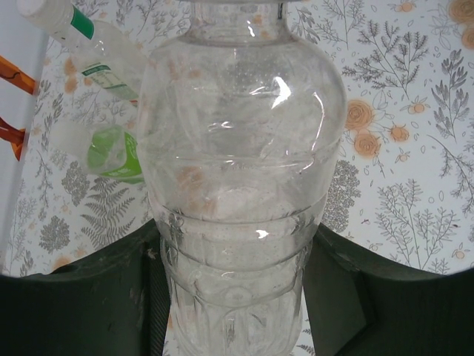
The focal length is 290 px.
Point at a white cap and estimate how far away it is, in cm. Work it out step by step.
Pixel: (71, 137)
Opposite edges: (64, 152), (77, 123)
Size in pixels = √((77 − 64)² + (152 − 123)²) = 32 px
True size ≈ 3.2 cm
Depth = focal length × true size / size in pixels = 290 × 3.2 / 32 = 29.0 cm
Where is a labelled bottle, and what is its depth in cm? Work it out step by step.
Pixel: (107, 58)
Opposite edges: (72, 58), (105, 22)
Size in pixels = √((105 − 72)² + (58 − 22)²) = 49 px
True size ≈ 5.7 cm
Depth = focal length × true size / size in pixels = 290 × 5.7 / 49 = 33.7 cm
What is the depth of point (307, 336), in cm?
33.4
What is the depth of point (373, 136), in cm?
35.4
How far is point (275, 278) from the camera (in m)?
0.084
